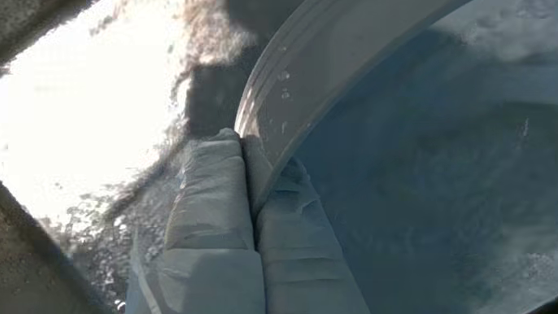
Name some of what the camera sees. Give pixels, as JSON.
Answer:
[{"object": "small whitish bowl", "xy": [467, 132]}]

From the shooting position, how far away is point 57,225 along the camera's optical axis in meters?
0.42

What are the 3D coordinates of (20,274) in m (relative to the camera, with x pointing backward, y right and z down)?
(-0.362, -0.192, 0.087)

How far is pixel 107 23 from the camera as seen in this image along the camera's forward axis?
1.336 ft

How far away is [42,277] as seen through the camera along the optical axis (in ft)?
1.27

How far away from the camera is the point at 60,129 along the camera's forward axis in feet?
1.35

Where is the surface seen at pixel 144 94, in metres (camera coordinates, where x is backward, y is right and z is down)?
(-0.425, -0.112, -0.051)

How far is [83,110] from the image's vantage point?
413 millimetres

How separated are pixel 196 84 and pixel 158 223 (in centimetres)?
12.6

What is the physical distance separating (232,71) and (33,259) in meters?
0.23

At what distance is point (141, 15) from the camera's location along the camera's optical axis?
0.41 m

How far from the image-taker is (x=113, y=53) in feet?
1.35

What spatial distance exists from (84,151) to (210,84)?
12.0 cm

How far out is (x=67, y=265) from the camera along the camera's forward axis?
423mm

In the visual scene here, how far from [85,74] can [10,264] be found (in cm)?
16.0
